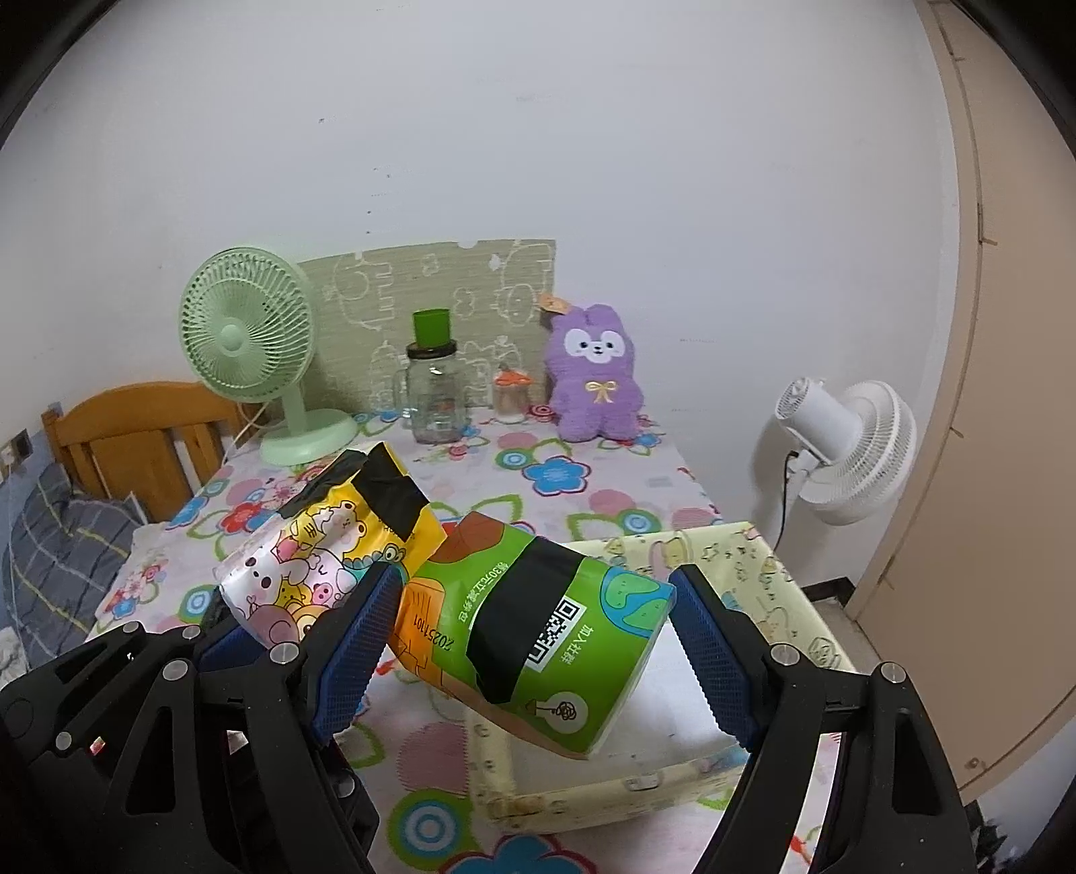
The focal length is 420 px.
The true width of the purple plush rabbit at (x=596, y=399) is 119 mm.
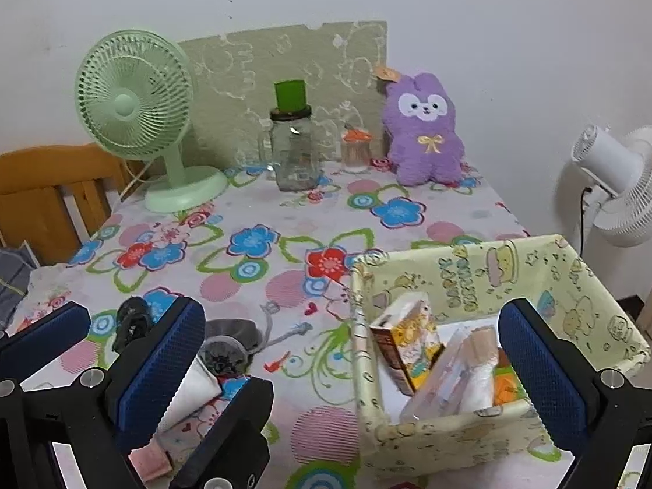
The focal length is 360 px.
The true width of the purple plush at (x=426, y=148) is 119 mm.
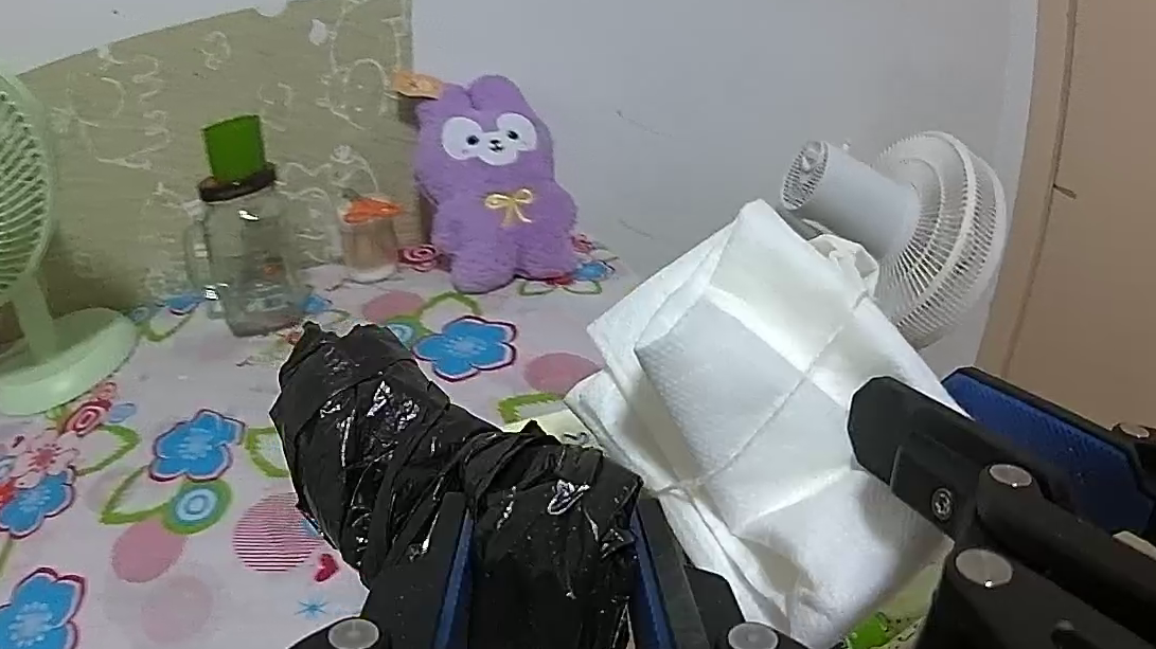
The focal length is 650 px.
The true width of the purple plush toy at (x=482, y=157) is 119 mm.
